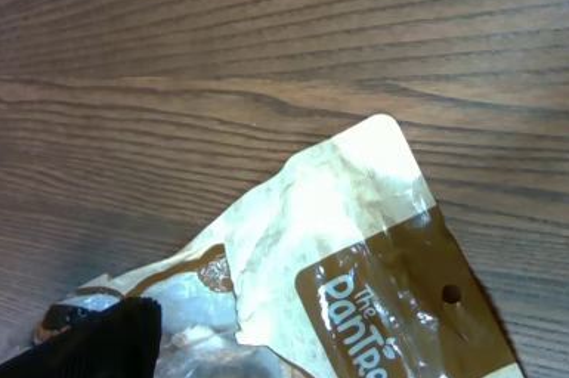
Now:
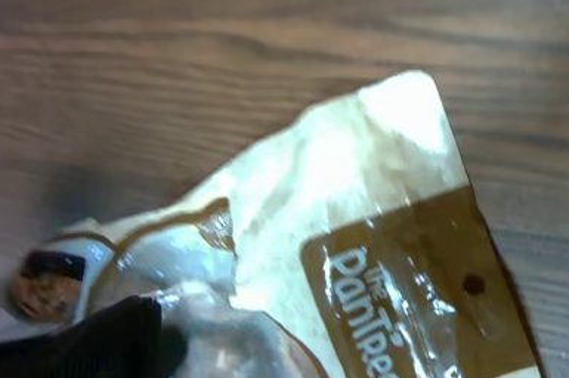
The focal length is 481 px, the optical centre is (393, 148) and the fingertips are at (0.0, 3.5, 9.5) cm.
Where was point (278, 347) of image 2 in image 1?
out of view
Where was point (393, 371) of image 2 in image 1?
out of view
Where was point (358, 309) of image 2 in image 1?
[351, 328]
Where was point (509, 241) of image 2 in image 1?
[508, 283]
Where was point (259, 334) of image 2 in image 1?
[263, 369]
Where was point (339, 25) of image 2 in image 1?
[356, 88]
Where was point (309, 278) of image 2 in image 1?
[305, 304]
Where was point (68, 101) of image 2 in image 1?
[97, 149]
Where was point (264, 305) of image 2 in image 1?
[266, 339]
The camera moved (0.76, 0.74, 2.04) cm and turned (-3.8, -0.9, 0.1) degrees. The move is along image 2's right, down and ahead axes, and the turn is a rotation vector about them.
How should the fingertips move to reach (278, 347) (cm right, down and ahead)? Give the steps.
Match in image 1: out of view, so can't triangulate
Depth ~ 20.2 cm
Right of the camera = (x - centre x) * depth / focal length = (278 - 393) * 20.2 / 481 = -4.8 cm
Down from the camera = (y - centre y) * depth / focal length = (347 - 148) * 20.2 / 481 = 8.4 cm
From the fingertips = (right, down, depth) - fingertips = (-4.8, 8.4, 20.2) - (0.0, 3.5, 9.5) = (-4.8, 4.9, 10.7) cm
Would closing now pinch that exact spot? no
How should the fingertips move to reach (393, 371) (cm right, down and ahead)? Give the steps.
Match in image 1: out of view, so can't triangulate
Depth ~ 18.7 cm
Right of the camera = (x - centre x) * depth / focal length = (393 - 393) * 18.7 / 481 = 0.0 cm
Down from the camera = (y - centre y) * depth / focal length = (371 - 148) * 18.7 / 481 = 8.7 cm
From the fingertips = (right, down, depth) - fingertips = (0.0, 8.7, 18.7) - (0.0, 3.5, 9.5) = (0.0, 5.2, 9.2) cm
Would closing now pinch that exact spot? no
